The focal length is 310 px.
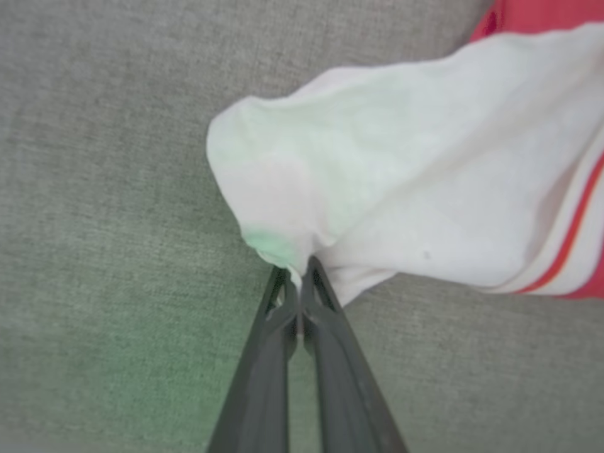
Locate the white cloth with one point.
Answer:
[404,188]

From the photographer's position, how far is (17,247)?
99 mm

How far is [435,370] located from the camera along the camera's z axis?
113 millimetres

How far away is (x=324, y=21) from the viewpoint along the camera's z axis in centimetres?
10.5

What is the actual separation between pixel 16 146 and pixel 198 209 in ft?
0.202

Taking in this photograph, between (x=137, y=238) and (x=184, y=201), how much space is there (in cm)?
2.0

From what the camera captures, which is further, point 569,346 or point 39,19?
point 569,346

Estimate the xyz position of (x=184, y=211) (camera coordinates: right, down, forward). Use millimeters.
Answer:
(-40, -5, 105)

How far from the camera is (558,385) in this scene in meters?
0.116

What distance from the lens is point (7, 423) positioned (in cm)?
10.4

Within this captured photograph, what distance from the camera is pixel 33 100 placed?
0.313 feet

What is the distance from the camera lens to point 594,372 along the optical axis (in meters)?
0.117

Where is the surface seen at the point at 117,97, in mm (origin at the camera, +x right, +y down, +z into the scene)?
(-60, -42, 98)

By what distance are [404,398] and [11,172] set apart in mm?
154

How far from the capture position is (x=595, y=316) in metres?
0.116

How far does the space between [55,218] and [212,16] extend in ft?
0.280
